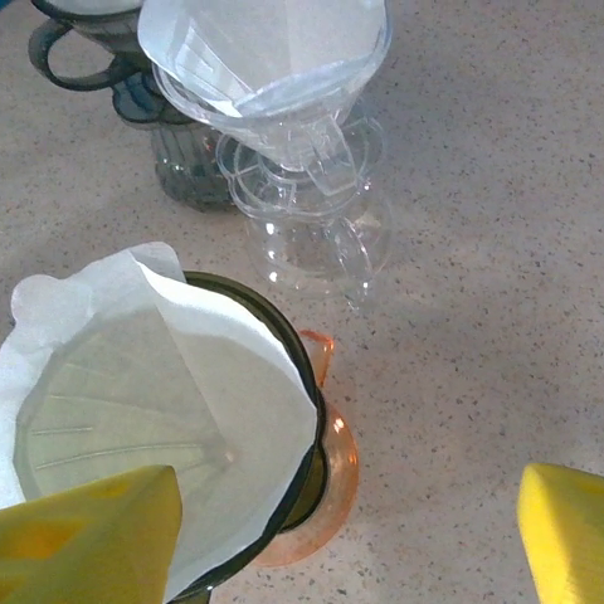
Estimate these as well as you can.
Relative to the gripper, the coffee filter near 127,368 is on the left.
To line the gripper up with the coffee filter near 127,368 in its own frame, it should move 84 mm left and 32 mm down.
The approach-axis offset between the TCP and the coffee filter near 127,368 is 90 mm.
